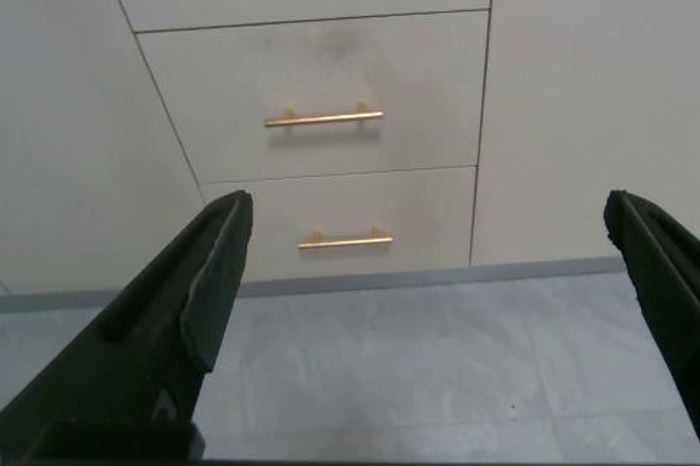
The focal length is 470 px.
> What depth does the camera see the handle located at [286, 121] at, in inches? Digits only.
23.6
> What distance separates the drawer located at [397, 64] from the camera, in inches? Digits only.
22.4
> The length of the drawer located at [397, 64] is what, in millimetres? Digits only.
392
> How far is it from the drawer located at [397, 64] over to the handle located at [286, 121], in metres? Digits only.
0.158
